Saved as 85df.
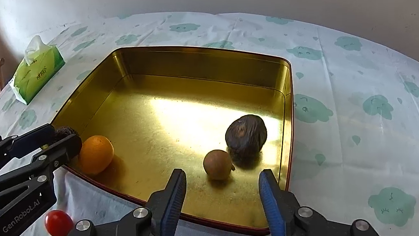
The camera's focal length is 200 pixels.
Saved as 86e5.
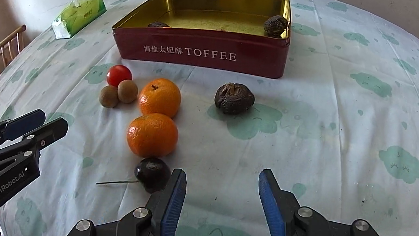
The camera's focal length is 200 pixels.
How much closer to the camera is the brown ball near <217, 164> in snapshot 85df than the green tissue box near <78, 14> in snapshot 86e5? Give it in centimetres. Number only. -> 18
